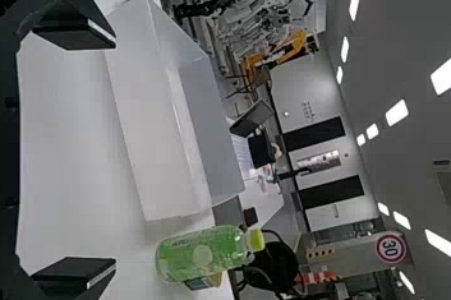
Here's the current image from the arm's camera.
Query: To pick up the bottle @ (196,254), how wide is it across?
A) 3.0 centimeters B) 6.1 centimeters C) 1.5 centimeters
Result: B)
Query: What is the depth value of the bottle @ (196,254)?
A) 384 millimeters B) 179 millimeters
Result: A)
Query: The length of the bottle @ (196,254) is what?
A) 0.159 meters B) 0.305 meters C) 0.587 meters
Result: A)
